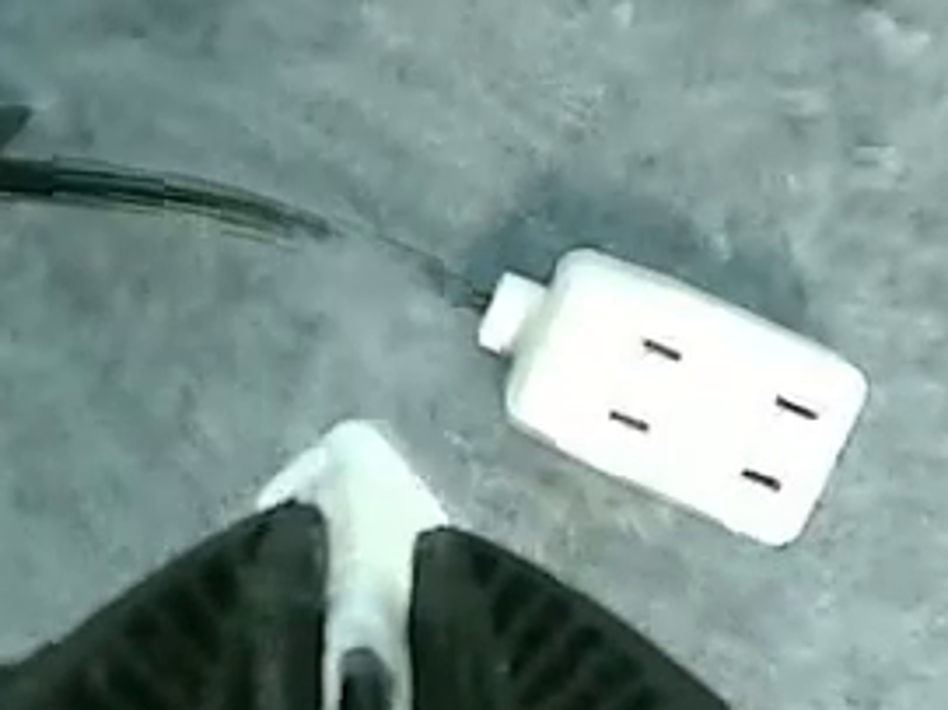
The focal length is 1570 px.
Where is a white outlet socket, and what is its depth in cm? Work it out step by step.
Location: (676, 400)
Opposite edges: (489, 308), (833, 463)
Size in the image = √((833 − 489)² + (463 − 308)²) = 377 px
Actual size ≈ 5.6 cm
Depth = focal length × actual size ÷ size in the image = 1570 × 5.6 ÷ 377 = 23.3 cm
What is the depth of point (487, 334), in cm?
23.7
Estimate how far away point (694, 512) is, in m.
0.253
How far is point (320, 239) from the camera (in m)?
0.248
